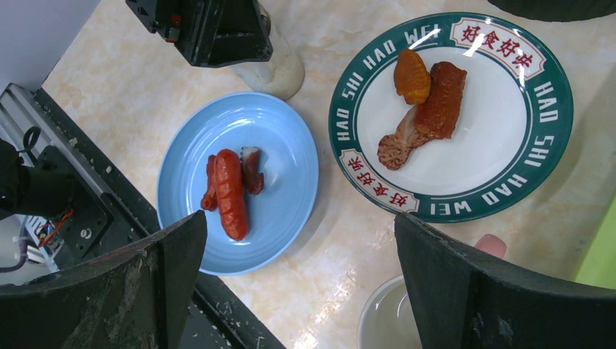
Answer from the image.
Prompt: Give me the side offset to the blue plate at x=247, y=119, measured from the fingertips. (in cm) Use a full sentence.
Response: The left/right gap between the gripper fingers and the blue plate at x=247, y=119 measures 6.6 cm left.

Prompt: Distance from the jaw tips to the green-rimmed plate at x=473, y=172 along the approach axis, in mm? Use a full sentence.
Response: The forward offset of the green-rimmed plate at x=473, y=172 from the gripper's fingertips along the gripper's pointing direction is 97 mm.

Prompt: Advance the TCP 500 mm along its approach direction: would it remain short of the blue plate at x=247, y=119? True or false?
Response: False

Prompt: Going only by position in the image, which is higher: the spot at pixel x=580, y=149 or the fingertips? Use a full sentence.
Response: In the image, the spot at pixel x=580, y=149 appears higher than the fingertips.

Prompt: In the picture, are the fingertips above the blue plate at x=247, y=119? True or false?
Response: False.

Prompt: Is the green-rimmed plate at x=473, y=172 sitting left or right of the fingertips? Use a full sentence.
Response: Relative to the gripper, the green-rimmed plate at x=473, y=172 is on the right.

